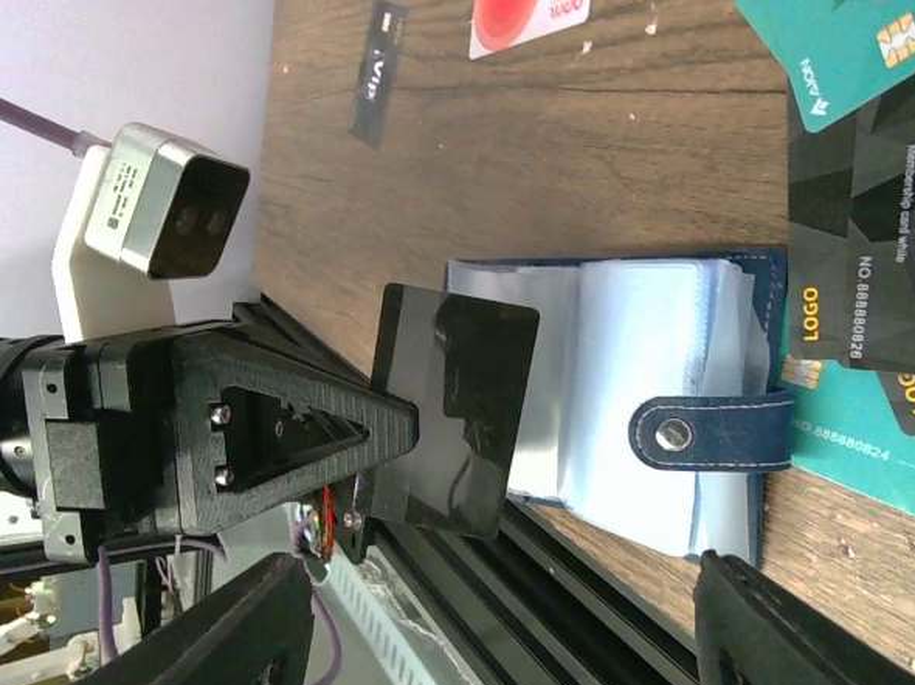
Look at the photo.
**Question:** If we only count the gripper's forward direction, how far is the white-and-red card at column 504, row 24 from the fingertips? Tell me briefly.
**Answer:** The white-and-red card at column 504, row 24 is 258 mm ahead.

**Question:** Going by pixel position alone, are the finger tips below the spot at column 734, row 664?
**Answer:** No.

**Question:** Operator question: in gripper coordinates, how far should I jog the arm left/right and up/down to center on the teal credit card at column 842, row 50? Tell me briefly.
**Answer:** You'd move 93 mm right and 82 mm up.

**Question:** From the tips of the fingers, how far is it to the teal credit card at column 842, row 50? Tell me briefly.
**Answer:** About 170 mm straight-line.

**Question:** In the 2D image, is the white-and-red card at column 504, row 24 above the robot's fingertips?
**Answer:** Yes.

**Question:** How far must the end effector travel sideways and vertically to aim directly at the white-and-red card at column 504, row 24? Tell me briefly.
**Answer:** 0 mm right and 101 mm up in the gripper's frame.

